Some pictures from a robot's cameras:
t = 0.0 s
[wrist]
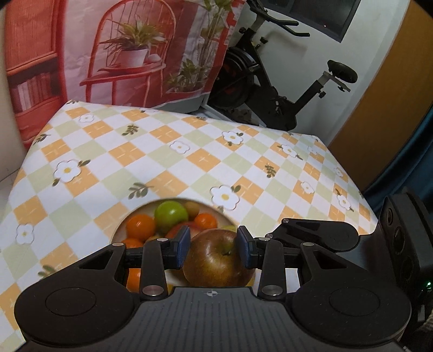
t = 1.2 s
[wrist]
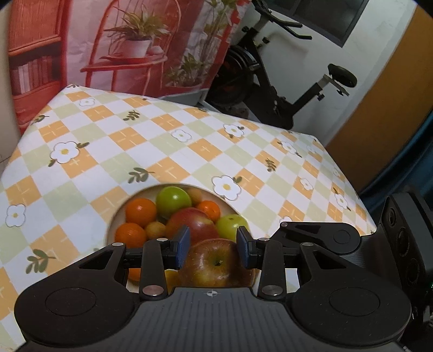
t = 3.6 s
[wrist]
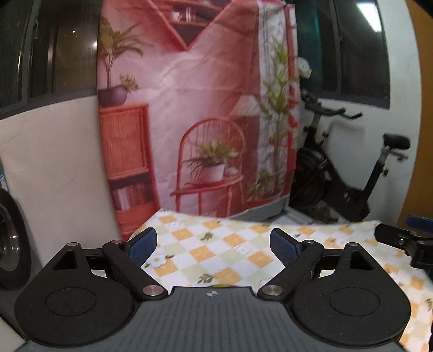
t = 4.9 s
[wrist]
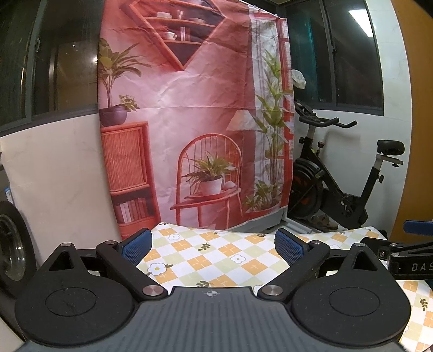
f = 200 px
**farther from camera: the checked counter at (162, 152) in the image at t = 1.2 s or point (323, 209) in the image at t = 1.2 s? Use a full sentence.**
Comparing how far the checked counter at (162, 152) in the image at t = 1.2 s and point (323, 209) in the image at t = 1.2 s are from the camera, the farther is point (323, 209) in the image at t = 1.2 s.

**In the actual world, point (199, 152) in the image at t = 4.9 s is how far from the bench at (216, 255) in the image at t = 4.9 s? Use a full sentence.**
A straight line from point (199, 152) in the image at t = 4.9 s to the bench at (216, 255) in the image at t = 4.9 s would be 574 millimeters long.

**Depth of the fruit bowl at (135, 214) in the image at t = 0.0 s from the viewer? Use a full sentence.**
Relative to the camera, the fruit bowl at (135, 214) in the image at t = 0.0 s sits at a depth of 263 millimeters.

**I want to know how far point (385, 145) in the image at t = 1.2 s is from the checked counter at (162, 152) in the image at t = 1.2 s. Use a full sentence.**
Measured in 3D, the distance from point (385, 145) in the image at t = 1.2 s to the checked counter at (162, 152) in the image at t = 1.2 s is 1002 millimeters.

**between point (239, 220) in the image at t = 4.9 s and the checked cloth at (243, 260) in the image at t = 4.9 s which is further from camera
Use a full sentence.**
Of point (239, 220) in the image at t = 4.9 s and the checked cloth at (243, 260) in the image at t = 4.9 s, the more distant from the viewpoint is point (239, 220) in the image at t = 4.9 s.

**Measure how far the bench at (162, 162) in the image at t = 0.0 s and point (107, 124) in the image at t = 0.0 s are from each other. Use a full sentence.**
The vector from the bench at (162, 162) in the image at t = 0.0 s to point (107, 124) in the image at t = 0.0 s has a length of 175 millimeters.

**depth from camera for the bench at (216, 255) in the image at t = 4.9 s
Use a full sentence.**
The bench at (216, 255) in the image at t = 4.9 s appears at a camera distance of 594 millimeters.

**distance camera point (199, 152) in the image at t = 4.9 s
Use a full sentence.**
In camera coordinates, point (199, 152) in the image at t = 4.9 s has a depth of 1022 millimeters.

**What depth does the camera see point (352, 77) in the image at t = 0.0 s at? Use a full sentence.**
Point (352, 77) in the image at t = 0.0 s is at a depth of 829 millimeters.

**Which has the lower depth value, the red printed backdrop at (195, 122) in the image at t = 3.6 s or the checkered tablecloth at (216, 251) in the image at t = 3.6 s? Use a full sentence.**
Of the checkered tablecloth at (216, 251) in the image at t = 3.6 s and the red printed backdrop at (195, 122) in the image at t = 3.6 s, the one nearer the lens is the checkered tablecloth.

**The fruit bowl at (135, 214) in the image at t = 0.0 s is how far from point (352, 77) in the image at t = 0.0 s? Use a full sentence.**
Point (352, 77) in the image at t = 0.0 s and the fruit bowl at (135, 214) in the image at t = 0.0 s are 1246 millimeters apart.

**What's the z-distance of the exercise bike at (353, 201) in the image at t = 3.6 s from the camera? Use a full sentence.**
From the lens, the exercise bike at (353, 201) in the image at t = 3.6 s is about 1137 millimeters away.

